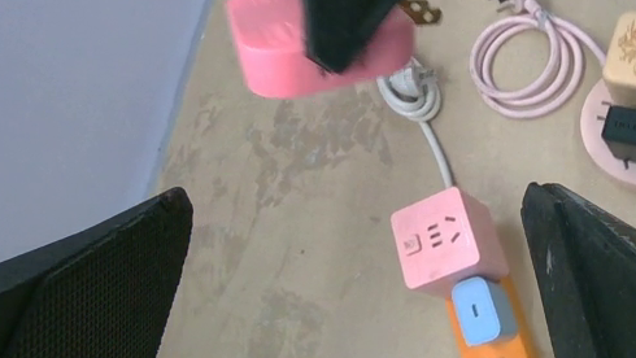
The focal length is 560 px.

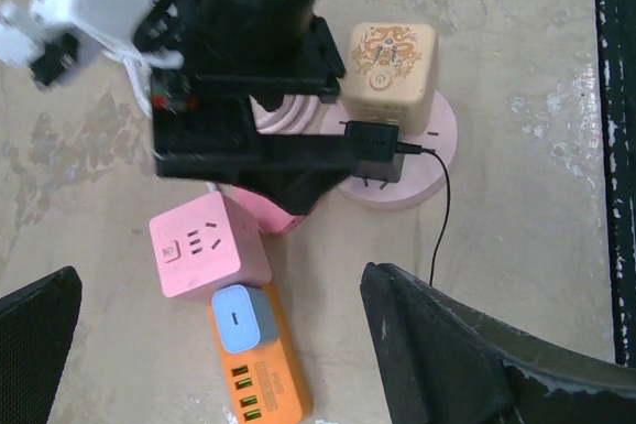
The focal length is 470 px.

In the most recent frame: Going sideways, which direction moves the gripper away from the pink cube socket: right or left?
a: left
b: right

b

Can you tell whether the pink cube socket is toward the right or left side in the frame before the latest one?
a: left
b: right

b

